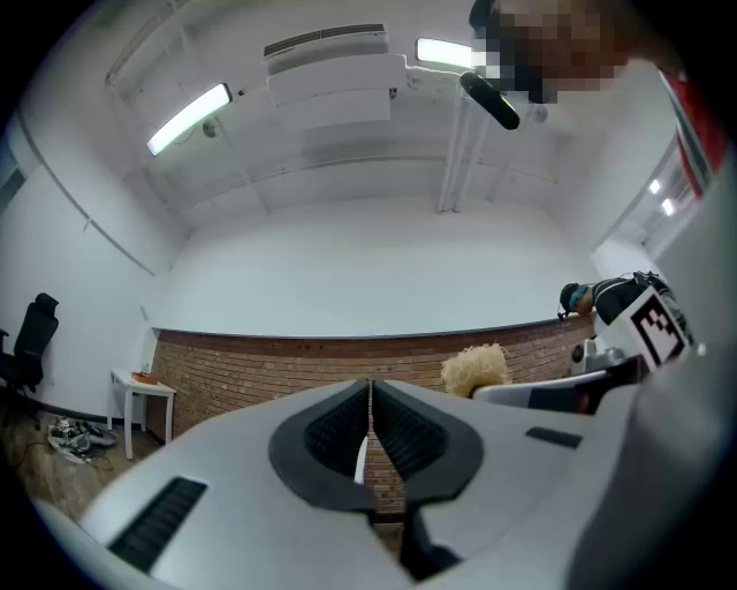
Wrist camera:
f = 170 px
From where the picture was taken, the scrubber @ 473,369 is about 0.10 m away.
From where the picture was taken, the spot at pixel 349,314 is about 1.34 m away.
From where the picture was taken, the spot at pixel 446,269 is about 1.47 m away.
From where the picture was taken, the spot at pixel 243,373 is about 1.28 m away.
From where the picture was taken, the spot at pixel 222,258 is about 1.80 m away.
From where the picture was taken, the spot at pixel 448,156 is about 1.36 m away.
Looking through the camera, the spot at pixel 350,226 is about 1.82 m away.
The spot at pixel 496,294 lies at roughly 1.32 m from the camera.
